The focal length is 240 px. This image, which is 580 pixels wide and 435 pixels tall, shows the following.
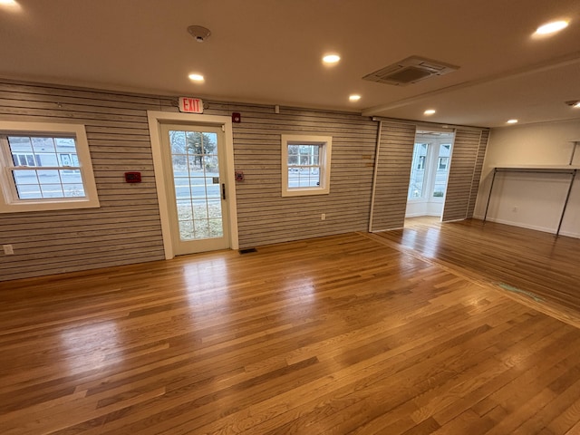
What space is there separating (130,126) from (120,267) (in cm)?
196

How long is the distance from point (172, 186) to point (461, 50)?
3678 mm

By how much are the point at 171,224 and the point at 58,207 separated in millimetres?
1304

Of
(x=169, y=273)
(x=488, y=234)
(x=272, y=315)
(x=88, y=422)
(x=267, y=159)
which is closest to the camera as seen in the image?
(x=88, y=422)

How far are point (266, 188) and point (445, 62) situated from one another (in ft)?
9.18

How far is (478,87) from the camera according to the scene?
9.07 feet

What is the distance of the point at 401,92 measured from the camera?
322cm

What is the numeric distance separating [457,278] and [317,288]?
73.4 inches

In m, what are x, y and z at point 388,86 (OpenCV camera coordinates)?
(1.23, -1.64, 2.96)

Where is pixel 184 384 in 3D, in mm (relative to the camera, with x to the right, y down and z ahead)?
(-716, 1134, 1602)

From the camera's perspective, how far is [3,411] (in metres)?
1.41

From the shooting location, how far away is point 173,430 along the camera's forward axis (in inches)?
52.0

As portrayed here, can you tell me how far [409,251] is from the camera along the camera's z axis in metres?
4.05

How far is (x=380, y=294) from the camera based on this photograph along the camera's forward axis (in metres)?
2.70

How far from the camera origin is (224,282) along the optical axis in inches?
117

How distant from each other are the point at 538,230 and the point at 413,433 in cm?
652

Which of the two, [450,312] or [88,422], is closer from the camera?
[88,422]

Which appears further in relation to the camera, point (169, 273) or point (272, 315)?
point (169, 273)

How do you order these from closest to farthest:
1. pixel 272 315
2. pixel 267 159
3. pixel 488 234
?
pixel 272 315 → pixel 267 159 → pixel 488 234

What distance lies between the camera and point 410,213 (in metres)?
6.84

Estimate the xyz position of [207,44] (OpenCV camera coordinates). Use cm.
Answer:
(-67, -142, 194)

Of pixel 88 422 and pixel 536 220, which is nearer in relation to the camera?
pixel 88 422

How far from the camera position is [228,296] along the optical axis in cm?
265
